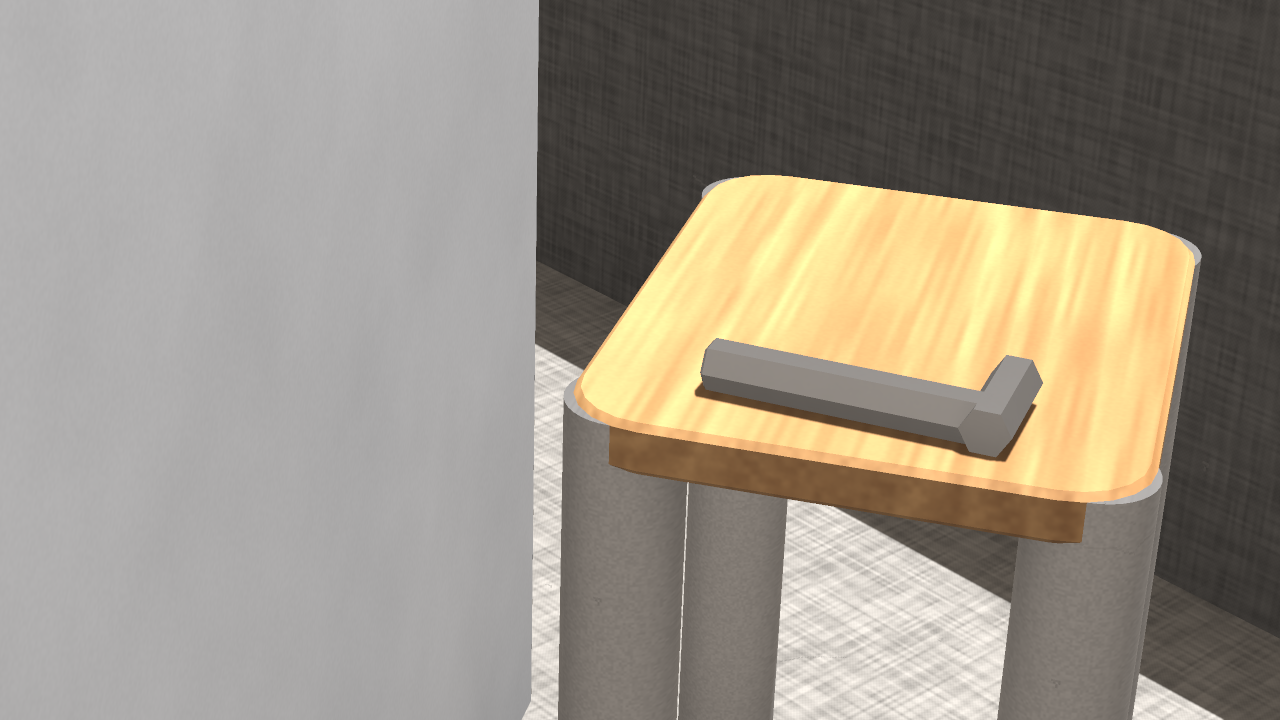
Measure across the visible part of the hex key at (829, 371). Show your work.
Physical size ≈ 4.4 cm
Endpoints: (707, 347), (1027, 411)
Apparent size = √((1027 - 707)² + (411 - 347)²) = 326 px
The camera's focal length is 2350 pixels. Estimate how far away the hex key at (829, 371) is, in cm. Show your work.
Distance from the camera = focal length · physical size / apparent size = 2350 · 4.4 / 326 = 31.7 cm
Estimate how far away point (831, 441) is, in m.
0.32
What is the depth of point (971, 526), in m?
0.31
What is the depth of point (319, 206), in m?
0.31
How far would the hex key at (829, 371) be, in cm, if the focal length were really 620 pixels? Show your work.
Distance from the camera = focal length · physical size / apparent size = 620 · 4.4 / 326 = 8.4 cm
